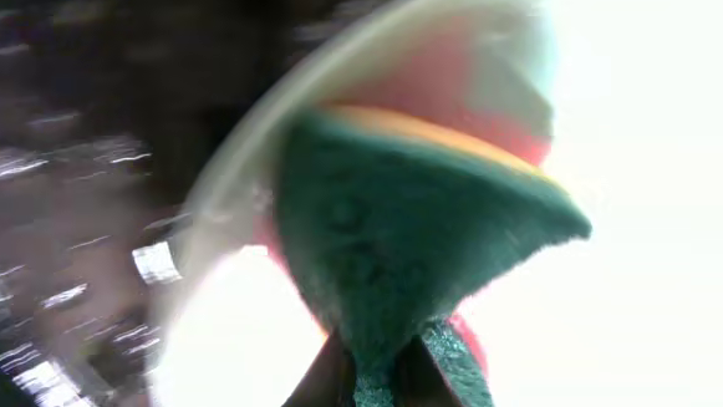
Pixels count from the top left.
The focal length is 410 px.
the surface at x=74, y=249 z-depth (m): 0.09
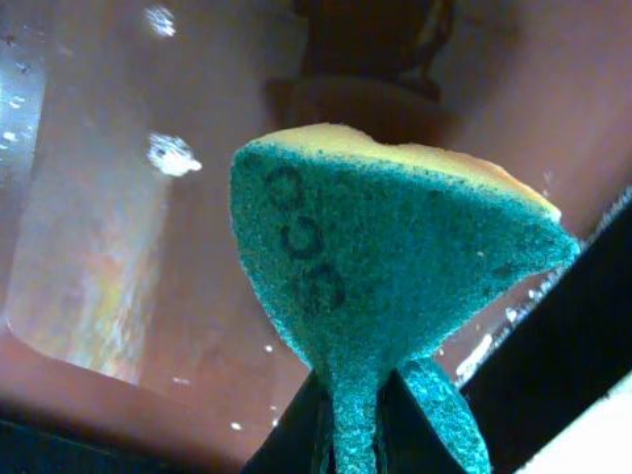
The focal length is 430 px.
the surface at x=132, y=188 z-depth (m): 0.13
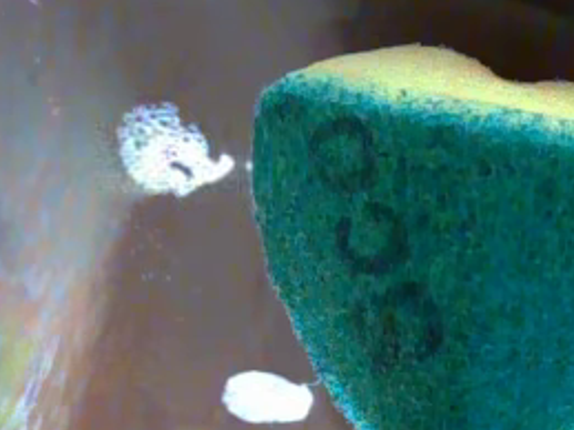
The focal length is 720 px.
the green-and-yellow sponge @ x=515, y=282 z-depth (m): 0.07
